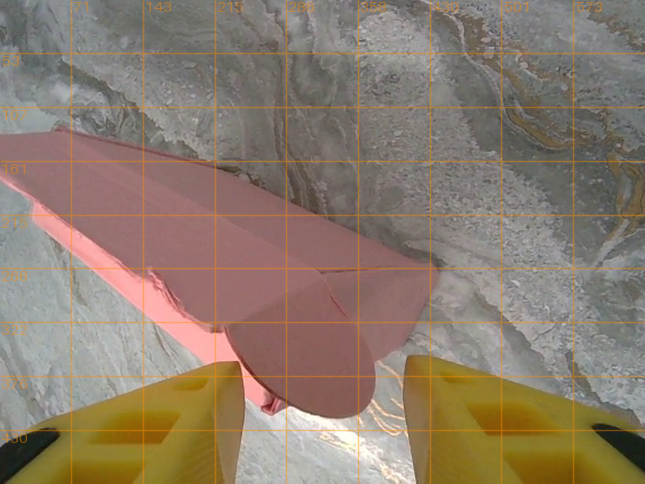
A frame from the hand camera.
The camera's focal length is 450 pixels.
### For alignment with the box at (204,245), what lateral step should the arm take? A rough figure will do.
Roughly 32 millimeters to the left for the box at (204,245).

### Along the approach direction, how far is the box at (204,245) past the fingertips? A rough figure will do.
Roughly 37 millimeters ahead of the tips.

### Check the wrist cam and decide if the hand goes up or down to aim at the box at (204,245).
Up.

